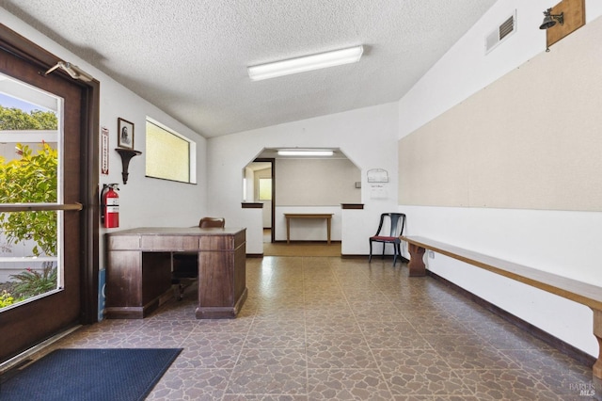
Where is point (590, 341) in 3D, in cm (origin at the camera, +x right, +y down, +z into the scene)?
(205, 99, 202)

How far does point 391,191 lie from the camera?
5.90 metres

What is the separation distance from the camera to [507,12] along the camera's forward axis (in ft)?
9.23

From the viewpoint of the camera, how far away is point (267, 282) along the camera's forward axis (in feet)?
13.7

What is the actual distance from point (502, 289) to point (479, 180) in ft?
3.89

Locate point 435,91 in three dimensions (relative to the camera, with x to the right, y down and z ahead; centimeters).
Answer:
(202, -163, 428)

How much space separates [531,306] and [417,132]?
3205 millimetres

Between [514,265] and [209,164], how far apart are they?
5.49 meters

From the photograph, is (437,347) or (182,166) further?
(182,166)

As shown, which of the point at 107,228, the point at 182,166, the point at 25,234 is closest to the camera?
the point at 25,234

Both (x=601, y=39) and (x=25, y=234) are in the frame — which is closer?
(x=601, y=39)

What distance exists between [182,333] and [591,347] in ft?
10.4

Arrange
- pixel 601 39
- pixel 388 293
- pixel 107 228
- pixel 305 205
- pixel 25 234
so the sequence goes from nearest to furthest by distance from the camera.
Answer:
1. pixel 601 39
2. pixel 25 234
3. pixel 107 228
4. pixel 388 293
5. pixel 305 205

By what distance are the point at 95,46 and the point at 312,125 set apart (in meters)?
4.17

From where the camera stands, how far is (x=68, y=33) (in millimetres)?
2221

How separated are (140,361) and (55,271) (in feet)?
3.92

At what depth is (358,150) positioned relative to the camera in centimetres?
598

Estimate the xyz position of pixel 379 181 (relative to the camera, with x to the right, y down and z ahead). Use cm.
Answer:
(161, -39, 585)

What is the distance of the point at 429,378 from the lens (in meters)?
1.90

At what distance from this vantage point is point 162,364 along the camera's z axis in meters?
2.06

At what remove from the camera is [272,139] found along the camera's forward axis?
20.1 ft

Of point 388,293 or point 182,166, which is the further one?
point 182,166

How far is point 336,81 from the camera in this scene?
425 centimetres
